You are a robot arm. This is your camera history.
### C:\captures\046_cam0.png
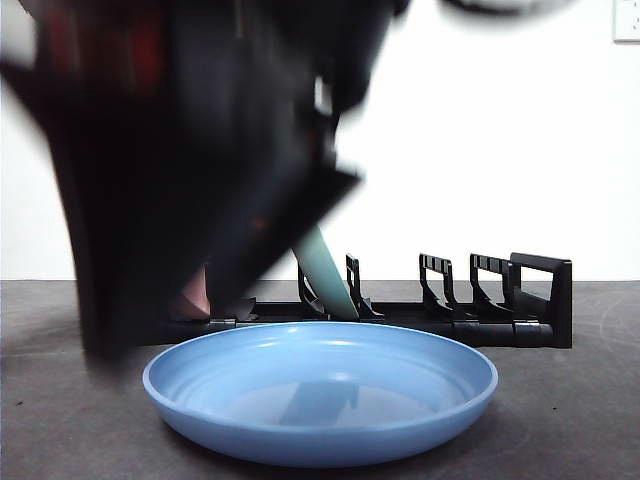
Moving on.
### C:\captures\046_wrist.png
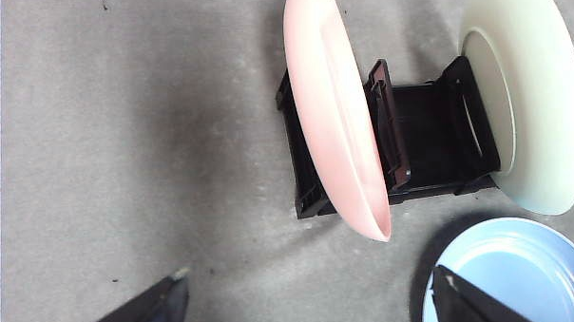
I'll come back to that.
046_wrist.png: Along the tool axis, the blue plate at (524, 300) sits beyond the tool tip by 0.239 m.
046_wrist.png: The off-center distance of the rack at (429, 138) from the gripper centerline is 0.115 m right.
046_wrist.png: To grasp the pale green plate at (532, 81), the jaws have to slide right.
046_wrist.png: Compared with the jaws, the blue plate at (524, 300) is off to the right.
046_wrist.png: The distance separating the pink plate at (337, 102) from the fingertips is 0.133 m.
